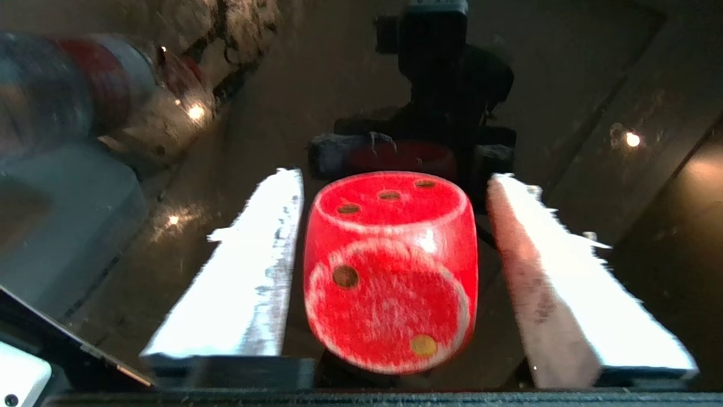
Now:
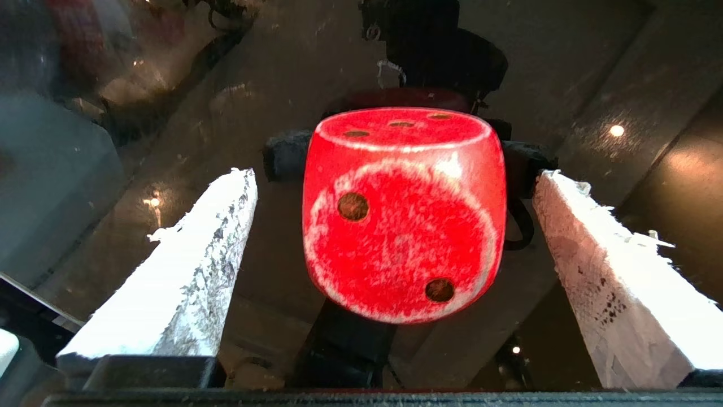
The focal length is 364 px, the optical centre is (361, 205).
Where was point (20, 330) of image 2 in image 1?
[52, 358]
